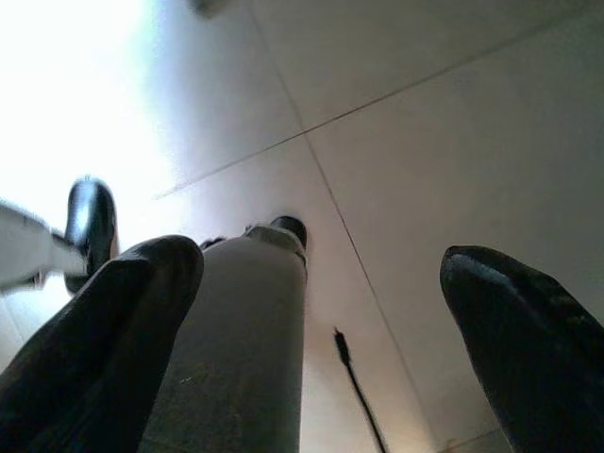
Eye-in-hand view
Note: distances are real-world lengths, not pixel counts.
Query: Please estimate how far the point at <61, 293> lies from the point at <516, 418>. Tell me briefly.
Result: Looks like 71.0 cm.
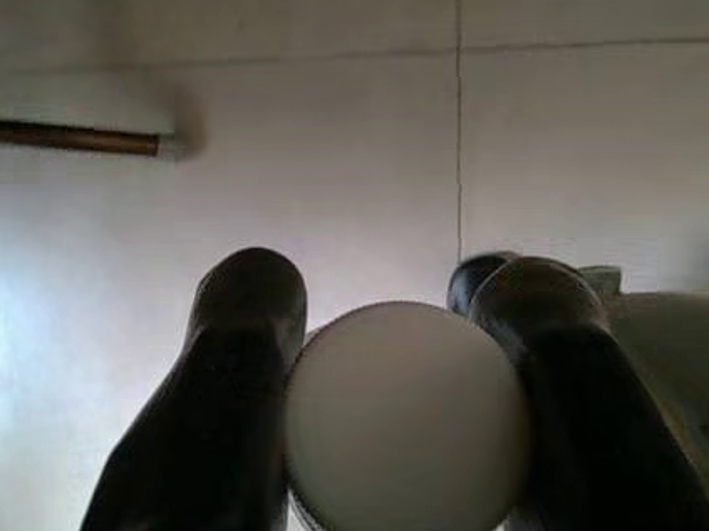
Query: Please estimate how far the point at <341, 116> lies from the point at <619, 185>. Tell me briefly.
Result: Looks like 23.9 cm.
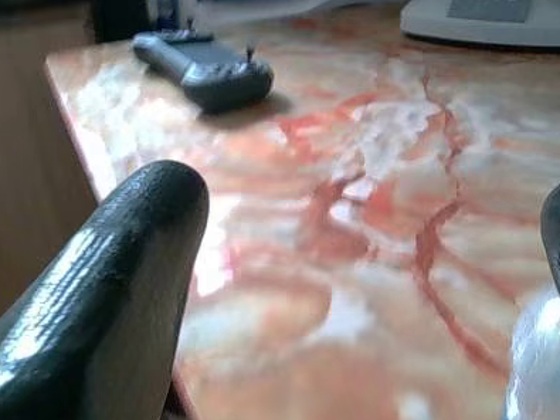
Query: Please estimate how far the point at <240, 278> lies from the point at <389, 369>. Tell me briefly.
Result: Looks like 10.5 cm.
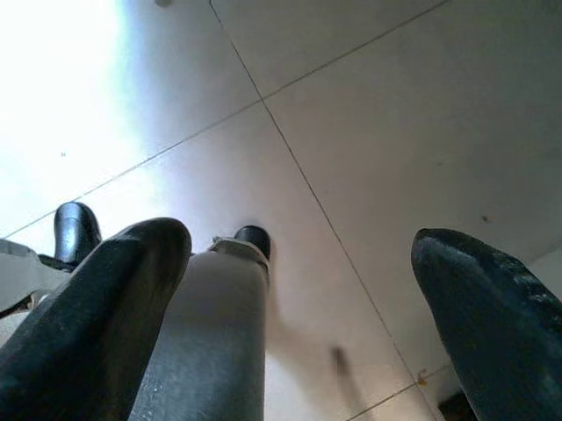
Query: Please estimate how far the point at <78, 216> lies from the point at <486, 258>. Tell me briefly.
Result: Looks like 65.6 cm.
